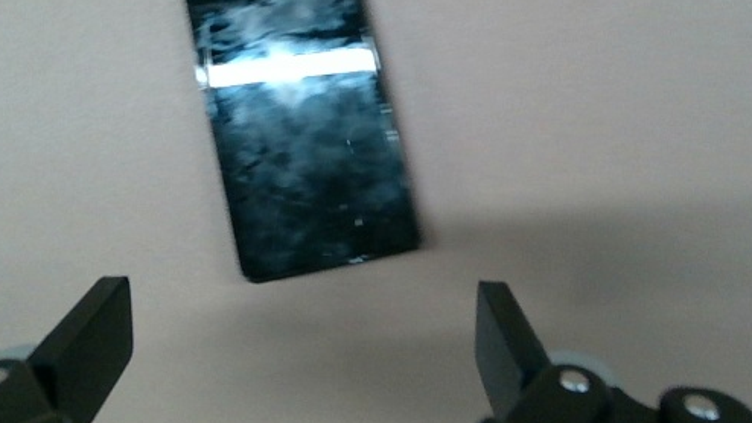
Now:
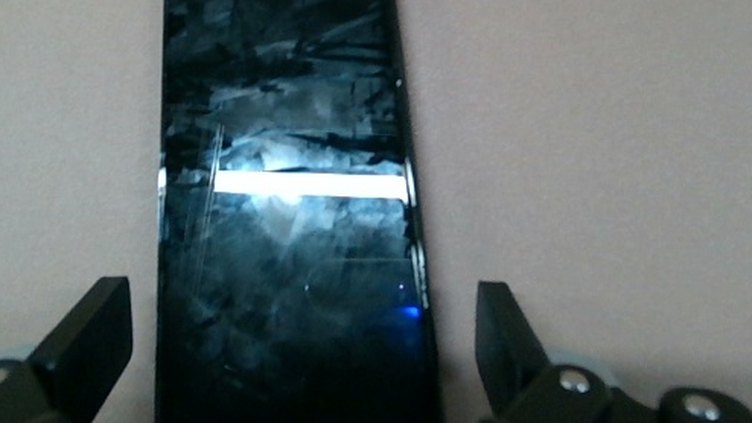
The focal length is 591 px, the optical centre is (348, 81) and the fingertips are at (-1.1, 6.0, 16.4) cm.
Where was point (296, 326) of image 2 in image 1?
[311, 157]
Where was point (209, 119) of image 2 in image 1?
[226, 32]
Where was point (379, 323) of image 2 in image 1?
[365, 148]
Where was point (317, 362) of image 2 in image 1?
[327, 176]
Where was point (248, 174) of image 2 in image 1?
[261, 63]
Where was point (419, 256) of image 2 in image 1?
[386, 100]
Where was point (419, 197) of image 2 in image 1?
[382, 61]
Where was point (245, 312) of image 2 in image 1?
[277, 154]
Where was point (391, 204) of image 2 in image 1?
[364, 71]
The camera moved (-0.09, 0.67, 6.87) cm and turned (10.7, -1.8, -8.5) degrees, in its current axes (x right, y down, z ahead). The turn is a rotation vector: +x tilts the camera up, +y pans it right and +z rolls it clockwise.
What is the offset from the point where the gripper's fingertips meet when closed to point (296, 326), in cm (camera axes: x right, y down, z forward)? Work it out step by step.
Match in image 1: (311, 157)
Lens distortion: small
Corrected for the turn = (311, 157) rotated by (-10.7, 1.8, 8.5) degrees = (309, 267)
Shift in y = 267 - 326 = -59 px
Pixels from centre = 267 - 81 = 186 px
Depth = (focal length * move down - pixels from centre * move ahead) / shift = (591 * 0.67 - 186 * 6.87) / (-59) = (395.97 - 1277.82) / (-59) = -881.85 / (-59) = 14.9 cm
Right of the camera = (x - centre x) * depth / focal length = (296 - 348) * 14.9 / 591 = -1.3 cm
Down from the camera = (y - centre y) * depth / focal length = (326 - 81) * 14.9 / 591 = 6.2 cm
Offset = (right, down, depth) - fingertips = (-1.3, 6.2, 14.9) - (-1.1, 6.0, 16.4) = (-0.2, 0.2, -1.5) cm
Between the fingers? yes
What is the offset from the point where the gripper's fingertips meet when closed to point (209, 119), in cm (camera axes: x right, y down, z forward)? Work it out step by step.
Match in image 1: (226, 32)
Lens distortion: small
Corrected for the turn = (226, 32) rotated by (-10.7, 1.8, 8.5) degrees = (246, 126)
Shift in x = 246 - 209 = 37 px
Pixels from centre = 246 - 348 = -102 px
Depth = (focal length * move right - pixels from centre * move ahead) / shift = (591 * (-0.09) - (-102) * 6.87) / 37 = (-53.19 - (-700.74)) / 37 = 647.55 / 37 = 17.5 cm
Right of the camera = (x - centre x) * depth / focal length = (209 - 348) * 17.5 / 591 = -4.1 cm
Down from the camera = (y - centre y) * depth / focal length = (119 - 81) * 17.5 / 591 = 1.1 cm
Offset = (right, down, depth) - fingertips = (-4.1, 1.1, 17.5) - (-1.1, 6.0, 16.4) = (-3.0, -4.9, 1.1) cm
Between the fingers? no
